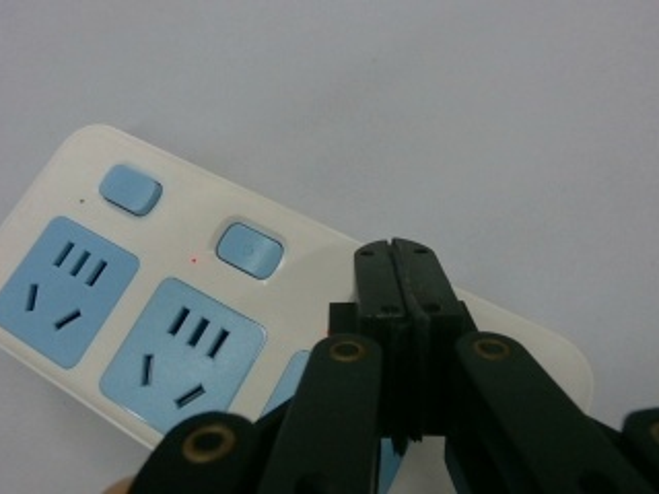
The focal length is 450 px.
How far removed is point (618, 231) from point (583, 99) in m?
0.050

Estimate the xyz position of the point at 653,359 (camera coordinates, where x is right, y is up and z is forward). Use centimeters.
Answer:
(9.6, -3.3, 12.6)

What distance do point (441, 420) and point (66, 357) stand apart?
9.9cm

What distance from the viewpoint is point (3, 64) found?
0.665 ft

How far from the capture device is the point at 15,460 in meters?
0.147

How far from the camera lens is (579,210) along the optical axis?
142mm

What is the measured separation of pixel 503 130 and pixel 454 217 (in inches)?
1.48

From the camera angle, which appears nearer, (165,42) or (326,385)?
(326,385)

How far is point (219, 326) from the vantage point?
0.386 feet

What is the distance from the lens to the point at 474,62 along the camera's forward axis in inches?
6.50

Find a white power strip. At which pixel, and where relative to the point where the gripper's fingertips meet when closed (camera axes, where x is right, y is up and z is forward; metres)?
[31, 202], offset (-0.106, 0.021, 0.027)

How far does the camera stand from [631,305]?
13.1cm

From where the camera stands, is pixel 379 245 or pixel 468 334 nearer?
pixel 468 334

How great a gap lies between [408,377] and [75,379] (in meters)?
0.091

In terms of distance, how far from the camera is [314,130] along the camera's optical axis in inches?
6.56

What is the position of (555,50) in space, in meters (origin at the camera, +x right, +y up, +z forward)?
(0.084, 0.074, 0.162)

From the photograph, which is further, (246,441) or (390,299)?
(390,299)

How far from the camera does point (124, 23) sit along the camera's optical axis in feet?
0.654
